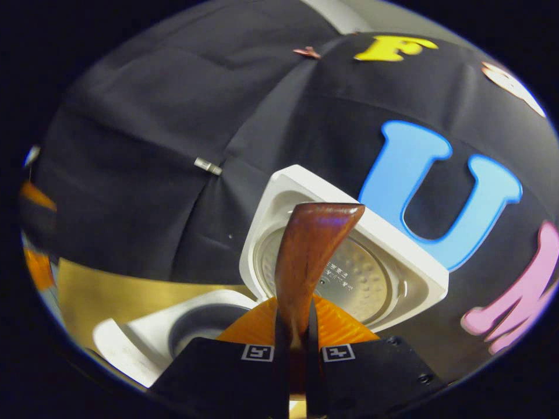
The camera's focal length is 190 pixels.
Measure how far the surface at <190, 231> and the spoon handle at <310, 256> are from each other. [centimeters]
59.0 centimeters
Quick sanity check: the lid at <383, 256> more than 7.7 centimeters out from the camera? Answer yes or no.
Yes
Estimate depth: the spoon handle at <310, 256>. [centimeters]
8.3 centimeters
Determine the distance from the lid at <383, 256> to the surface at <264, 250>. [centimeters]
13.2 centimeters
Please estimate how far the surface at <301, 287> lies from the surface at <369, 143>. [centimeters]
38.2 centimeters
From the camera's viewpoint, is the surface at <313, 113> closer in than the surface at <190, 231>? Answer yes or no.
Yes
